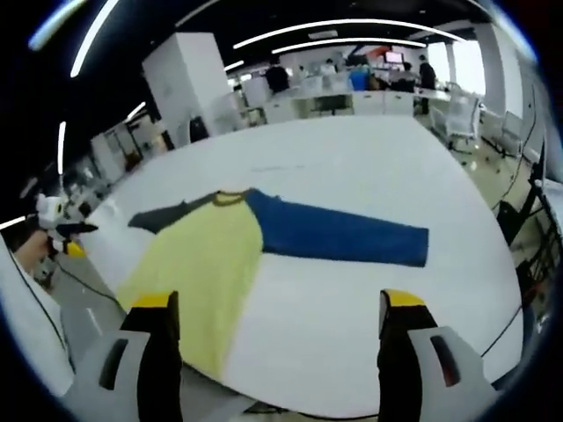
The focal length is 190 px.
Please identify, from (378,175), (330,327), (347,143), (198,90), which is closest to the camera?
(330,327)

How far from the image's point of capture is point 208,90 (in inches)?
97.48

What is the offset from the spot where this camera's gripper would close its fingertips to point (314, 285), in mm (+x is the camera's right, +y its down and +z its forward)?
(44, 58, 140)

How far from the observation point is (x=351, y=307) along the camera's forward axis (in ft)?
0.73

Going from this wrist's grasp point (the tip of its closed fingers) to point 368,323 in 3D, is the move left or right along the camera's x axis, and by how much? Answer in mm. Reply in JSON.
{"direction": "right", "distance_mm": 109}

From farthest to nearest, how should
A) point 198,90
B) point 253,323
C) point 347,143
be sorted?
1. point 198,90
2. point 347,143
3. point 253,323

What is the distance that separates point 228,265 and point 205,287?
0.203 feet

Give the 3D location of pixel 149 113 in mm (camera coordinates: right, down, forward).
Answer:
(-2525, -1922, 2659)

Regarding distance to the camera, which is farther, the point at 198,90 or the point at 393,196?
the point at 198,90

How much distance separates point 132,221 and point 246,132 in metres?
0.84

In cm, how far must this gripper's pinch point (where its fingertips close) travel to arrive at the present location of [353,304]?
15.6

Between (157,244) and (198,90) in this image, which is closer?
(157,244)

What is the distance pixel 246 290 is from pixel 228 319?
0.06 m

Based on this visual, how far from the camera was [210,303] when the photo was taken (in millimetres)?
276

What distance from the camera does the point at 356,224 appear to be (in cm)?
33.3

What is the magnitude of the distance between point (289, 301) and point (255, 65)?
708.4cm

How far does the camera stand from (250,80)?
208.0 centimetres

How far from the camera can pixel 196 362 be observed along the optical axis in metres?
0.19

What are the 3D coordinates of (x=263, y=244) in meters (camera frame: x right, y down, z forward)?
(-0.028, 0.064, 0.351)

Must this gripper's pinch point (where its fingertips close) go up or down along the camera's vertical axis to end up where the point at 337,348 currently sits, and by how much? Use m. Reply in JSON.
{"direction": "down", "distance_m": 0.121}

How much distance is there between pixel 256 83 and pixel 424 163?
7.971 ft

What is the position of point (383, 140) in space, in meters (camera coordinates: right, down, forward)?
(0.395, -0.269, 0.590)

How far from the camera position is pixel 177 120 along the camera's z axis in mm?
2684

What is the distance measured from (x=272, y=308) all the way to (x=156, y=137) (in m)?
7.09

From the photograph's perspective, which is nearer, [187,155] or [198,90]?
[187,155]

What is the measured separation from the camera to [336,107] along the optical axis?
110.06 inches

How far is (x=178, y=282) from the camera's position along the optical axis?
0.33m
